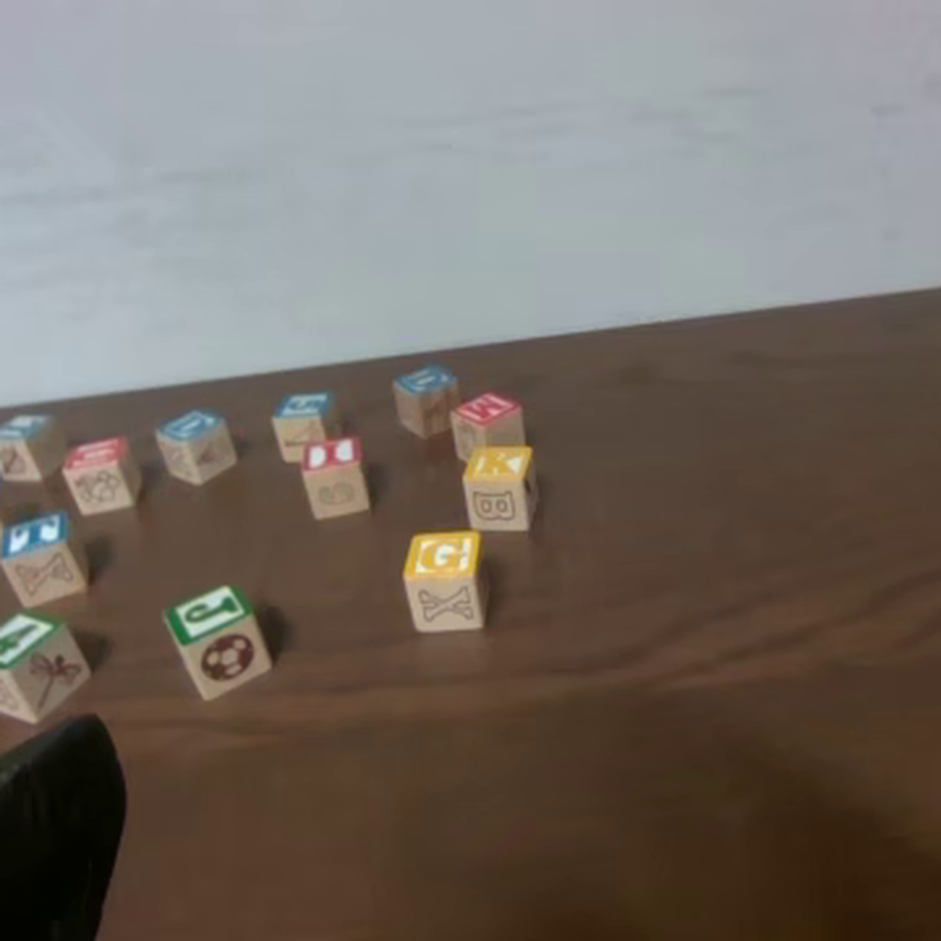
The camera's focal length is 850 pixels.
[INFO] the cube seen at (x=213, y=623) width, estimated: 3 centimeters.
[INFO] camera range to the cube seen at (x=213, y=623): 34 centimeters.
